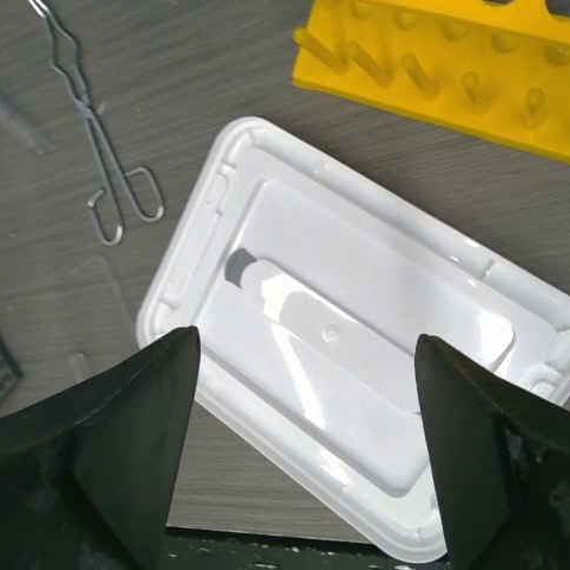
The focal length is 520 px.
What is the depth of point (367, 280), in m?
0.363
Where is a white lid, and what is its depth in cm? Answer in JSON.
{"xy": [312, 272], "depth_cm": 37.9}
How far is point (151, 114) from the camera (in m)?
0.423
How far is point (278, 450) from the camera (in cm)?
40.0
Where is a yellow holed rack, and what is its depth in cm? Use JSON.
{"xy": [561, 86], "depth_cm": 29.4}
